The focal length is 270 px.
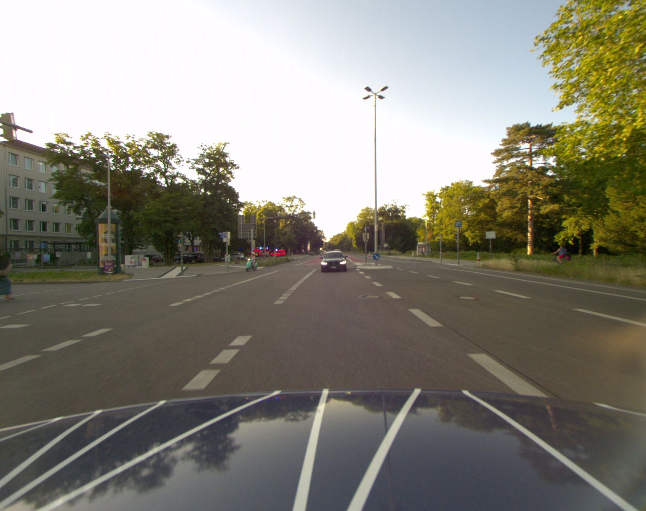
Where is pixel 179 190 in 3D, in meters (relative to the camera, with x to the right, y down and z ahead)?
(-19.38, -8.69, 36.83)

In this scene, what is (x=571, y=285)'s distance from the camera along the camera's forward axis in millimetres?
11826

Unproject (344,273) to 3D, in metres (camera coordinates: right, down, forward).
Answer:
(1.49, 1.26, 18.95)

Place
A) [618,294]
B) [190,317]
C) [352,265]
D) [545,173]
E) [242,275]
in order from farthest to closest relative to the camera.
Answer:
1. [545,173]
2. [352,265]
3. [242,275]
4. [618,294]
5. [190,317]

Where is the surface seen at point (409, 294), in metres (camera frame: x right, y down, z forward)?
(3.07, 1.39, 9.59)

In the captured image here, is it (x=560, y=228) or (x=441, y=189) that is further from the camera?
(x=441, y=189)

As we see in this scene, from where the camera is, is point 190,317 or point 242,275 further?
point 242,275

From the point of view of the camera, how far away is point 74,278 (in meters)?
19.5

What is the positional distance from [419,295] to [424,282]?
4218 mm

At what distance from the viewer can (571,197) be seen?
48.2 meters

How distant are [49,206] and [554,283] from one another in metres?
65.3

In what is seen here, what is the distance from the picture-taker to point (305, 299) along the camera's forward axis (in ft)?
30.1

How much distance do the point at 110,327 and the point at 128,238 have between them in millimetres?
46419

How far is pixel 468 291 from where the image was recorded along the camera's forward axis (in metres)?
10.4

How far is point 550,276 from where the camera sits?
1441cm

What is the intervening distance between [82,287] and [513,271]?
26057 millimetres

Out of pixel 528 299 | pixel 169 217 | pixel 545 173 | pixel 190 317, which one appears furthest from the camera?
pixel 545 173

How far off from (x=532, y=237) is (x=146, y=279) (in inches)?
2497

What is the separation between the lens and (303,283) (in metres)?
13.5

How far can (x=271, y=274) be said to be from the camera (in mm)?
20022

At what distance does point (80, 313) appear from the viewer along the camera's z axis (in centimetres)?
809

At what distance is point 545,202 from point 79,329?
2400 inches

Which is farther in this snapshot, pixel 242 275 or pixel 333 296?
pixel 242 275
